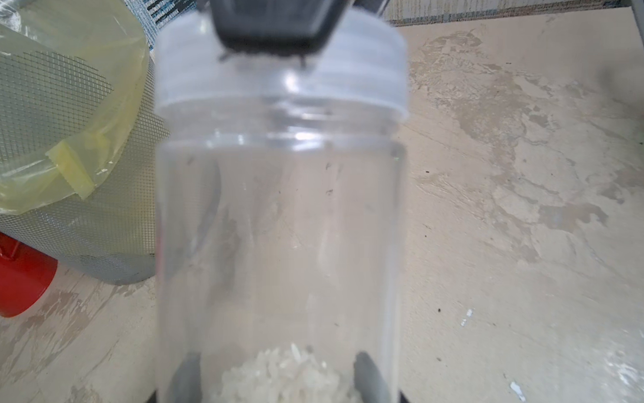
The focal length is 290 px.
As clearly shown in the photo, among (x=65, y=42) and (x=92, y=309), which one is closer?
(x=65, y=42)

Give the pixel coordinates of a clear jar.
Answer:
[279,218]

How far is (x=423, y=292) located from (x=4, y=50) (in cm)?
35.4

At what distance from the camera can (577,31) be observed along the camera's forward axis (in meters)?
0.426

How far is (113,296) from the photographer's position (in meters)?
0.342

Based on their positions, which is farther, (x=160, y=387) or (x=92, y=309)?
(x=92, y=309)

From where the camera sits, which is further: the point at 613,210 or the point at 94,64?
the point at 613,210

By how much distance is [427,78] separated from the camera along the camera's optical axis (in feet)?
1.426

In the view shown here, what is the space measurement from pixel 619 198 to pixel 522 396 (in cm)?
18.9

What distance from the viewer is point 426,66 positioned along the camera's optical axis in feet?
1.471

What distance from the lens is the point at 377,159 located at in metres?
0.065

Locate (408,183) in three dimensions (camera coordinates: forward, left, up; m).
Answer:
(0.346, -0.094, 0.021)

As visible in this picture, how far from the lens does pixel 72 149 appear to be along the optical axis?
19.4cm

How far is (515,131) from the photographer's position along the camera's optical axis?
1.178 ft

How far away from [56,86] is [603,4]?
723 millimetres

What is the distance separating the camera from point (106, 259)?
295mm

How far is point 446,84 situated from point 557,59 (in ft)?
0.421

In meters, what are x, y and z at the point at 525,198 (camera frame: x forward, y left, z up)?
(0.314, -0.192, 0.005)
